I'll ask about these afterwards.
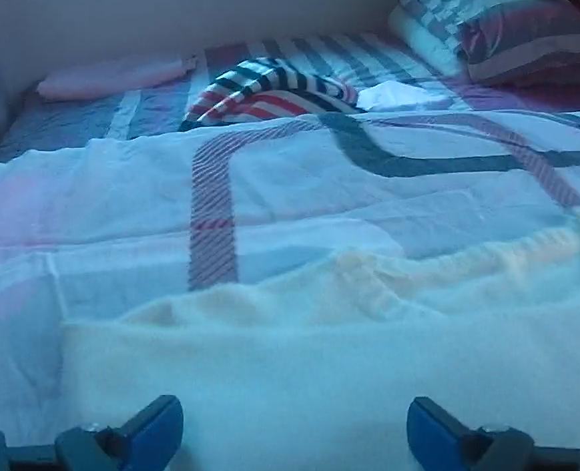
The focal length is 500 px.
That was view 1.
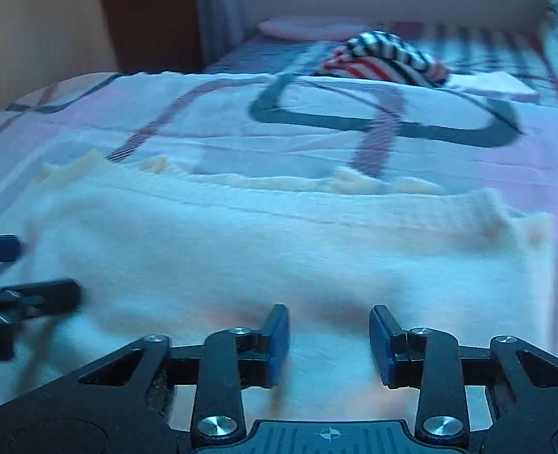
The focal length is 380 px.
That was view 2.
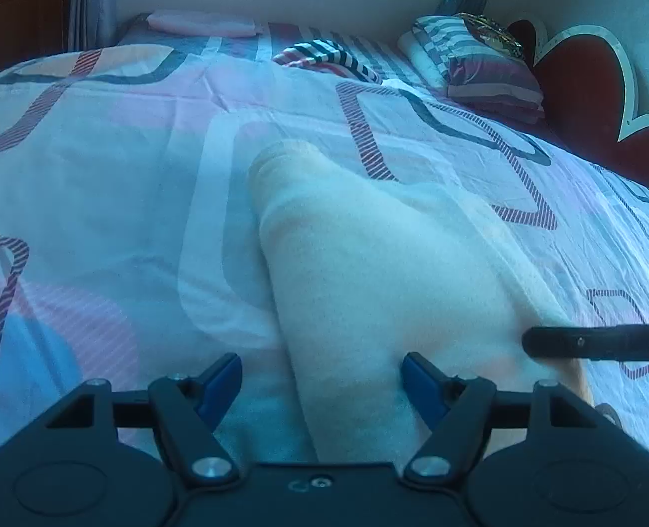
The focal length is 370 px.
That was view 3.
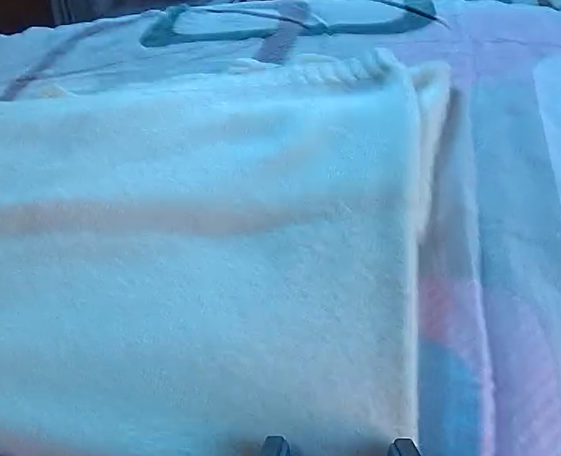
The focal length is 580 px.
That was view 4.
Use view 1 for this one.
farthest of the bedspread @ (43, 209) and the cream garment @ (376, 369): the bedspread
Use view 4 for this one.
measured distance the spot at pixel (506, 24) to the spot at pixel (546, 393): 34.1 cm
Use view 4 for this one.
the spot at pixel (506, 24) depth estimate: 41.0 cm
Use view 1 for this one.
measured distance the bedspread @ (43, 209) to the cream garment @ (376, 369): 24.7 cm
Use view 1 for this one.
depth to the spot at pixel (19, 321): 21.9 cm
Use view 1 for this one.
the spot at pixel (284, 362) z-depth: 19.0 cm
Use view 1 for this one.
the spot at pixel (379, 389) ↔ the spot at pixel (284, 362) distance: 3.9 cm
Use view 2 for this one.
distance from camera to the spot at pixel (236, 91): 39.7 cm
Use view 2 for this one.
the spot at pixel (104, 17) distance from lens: 215.9 cm
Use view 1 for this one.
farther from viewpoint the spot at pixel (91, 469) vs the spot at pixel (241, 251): the spot at pixel (241, 251)
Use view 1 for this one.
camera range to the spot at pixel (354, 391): 17.5 cm
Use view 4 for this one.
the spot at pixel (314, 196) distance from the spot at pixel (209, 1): 150.1 cm
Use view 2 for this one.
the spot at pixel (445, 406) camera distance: 5.9 cm
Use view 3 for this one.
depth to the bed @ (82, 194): 20.9 cm
